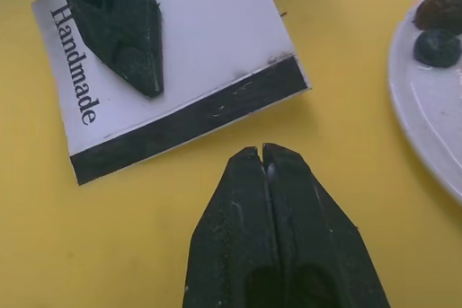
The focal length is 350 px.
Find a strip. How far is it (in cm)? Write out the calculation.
Position in the image: (191, 121)
Edges: (75, 169), (300, 70)
Span in the image = √((300 - 75)² + (169 - 70)²) = 246 px
True span ≈ 8.2 cm
Distance = focal length · true span / span in the image = 350 · 8.2 / 246 = 11.7 cm
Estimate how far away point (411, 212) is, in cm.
10.3
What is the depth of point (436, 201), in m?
0.104
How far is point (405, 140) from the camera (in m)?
0.115
